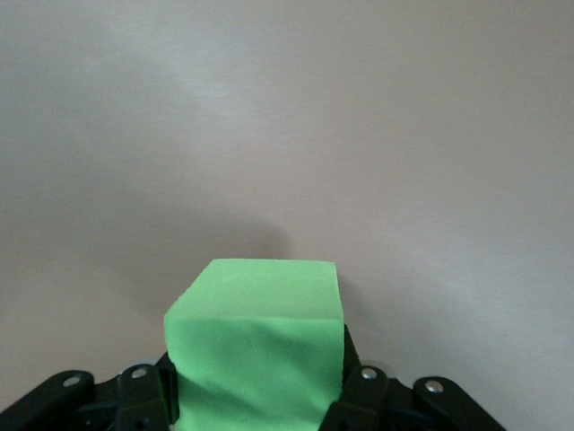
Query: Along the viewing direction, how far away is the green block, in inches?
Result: The green block sits about 4.5 inches away.
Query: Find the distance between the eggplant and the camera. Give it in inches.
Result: There isn't an eggplant in this view.
